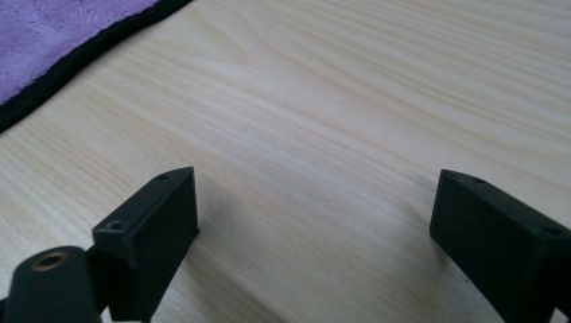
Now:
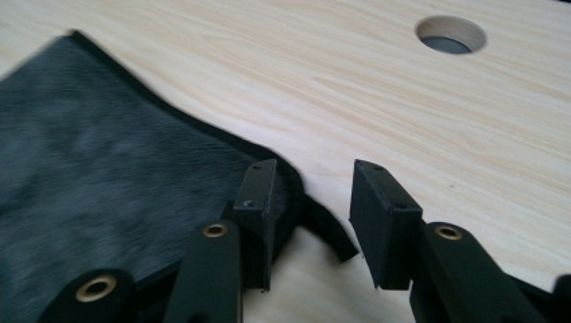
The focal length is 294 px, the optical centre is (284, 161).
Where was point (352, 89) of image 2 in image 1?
out of view
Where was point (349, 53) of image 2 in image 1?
out of view
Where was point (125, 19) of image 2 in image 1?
out of view
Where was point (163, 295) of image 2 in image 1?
on the gripper
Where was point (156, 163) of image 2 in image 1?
out of view
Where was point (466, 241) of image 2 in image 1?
on the gripper
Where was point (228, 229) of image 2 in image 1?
on the gripper
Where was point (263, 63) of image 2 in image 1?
out of view
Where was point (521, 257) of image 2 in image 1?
out of view
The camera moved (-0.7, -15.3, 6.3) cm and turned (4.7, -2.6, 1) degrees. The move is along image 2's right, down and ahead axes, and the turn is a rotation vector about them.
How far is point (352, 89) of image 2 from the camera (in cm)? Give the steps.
Match in image 1: out of view, so can't triangulate
Depth ≈ 18.8 cm
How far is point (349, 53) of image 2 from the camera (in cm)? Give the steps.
Match in image 1: out of view, so can't triangulate
Depth ≈ 20.9 cm
